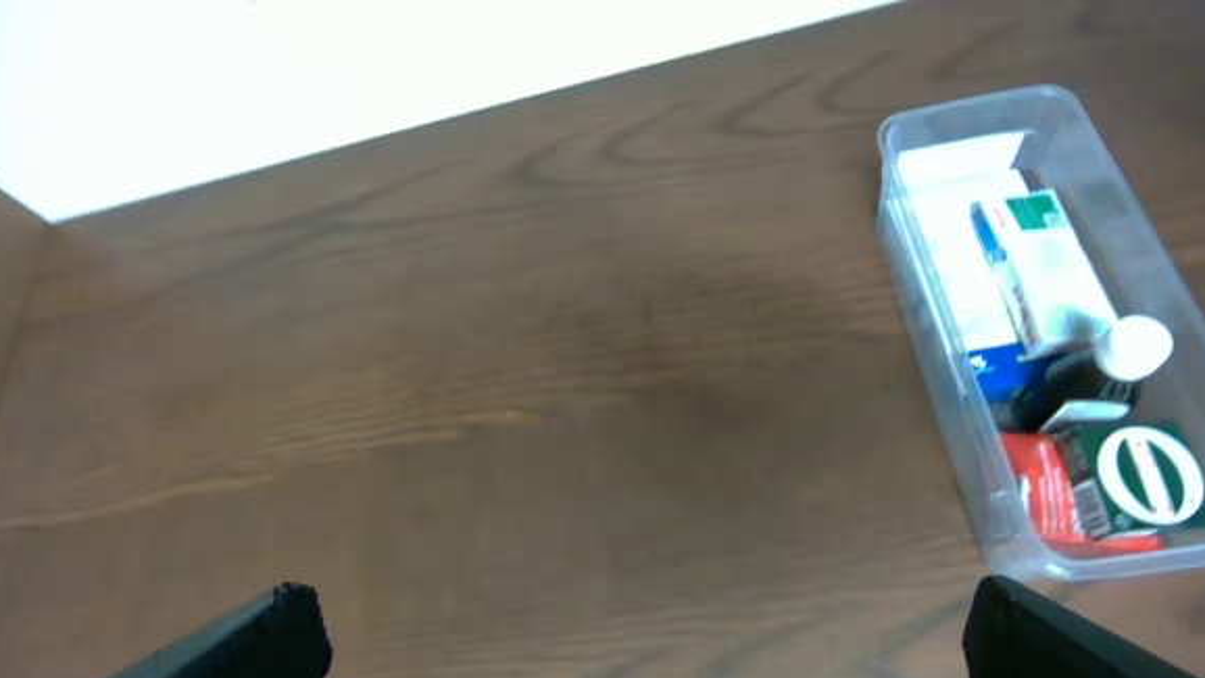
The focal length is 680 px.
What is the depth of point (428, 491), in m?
0.514
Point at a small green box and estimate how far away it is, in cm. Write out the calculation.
Position in the image: (1135, 472)
Edges: (1132, 423), (1143, 529)
Size in the image = sqrt((1143 - 1132)^2 + (529 - 423)^2) = 107 px
True size: about 6.0 cm
Distance = focal length * true size / size in the image = 680 * 6.0 / 107 = 38.1 cm
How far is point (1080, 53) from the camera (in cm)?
58.7
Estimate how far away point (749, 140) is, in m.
0.606
